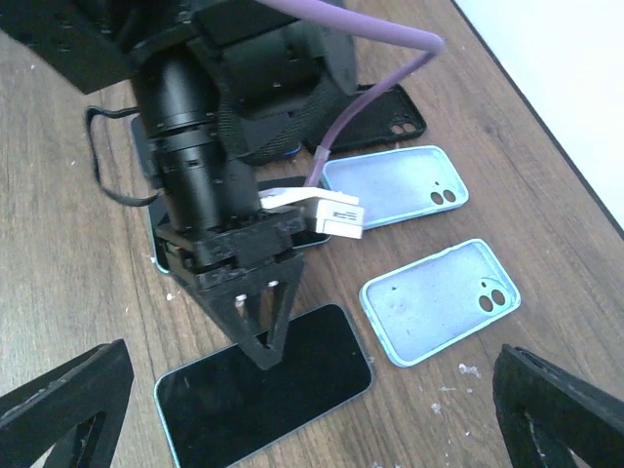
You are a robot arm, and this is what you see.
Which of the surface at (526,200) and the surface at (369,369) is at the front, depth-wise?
The surface at (369,369).

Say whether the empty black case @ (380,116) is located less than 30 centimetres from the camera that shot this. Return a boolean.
False

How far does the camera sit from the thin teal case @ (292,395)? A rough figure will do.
27 centimetres.

